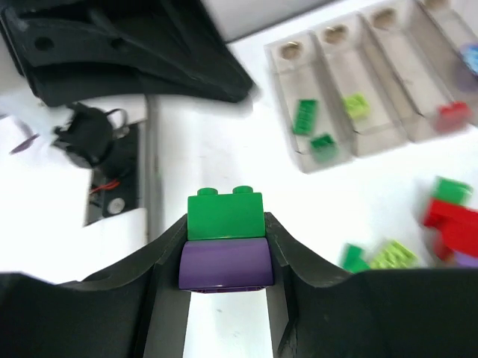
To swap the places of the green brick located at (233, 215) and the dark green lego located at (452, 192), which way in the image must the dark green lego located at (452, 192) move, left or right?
Left.

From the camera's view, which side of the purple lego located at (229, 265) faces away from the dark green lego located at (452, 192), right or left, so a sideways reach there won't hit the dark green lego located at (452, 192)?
Left.

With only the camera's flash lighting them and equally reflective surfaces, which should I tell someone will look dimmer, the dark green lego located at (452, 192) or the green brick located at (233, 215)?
The dark green lego.

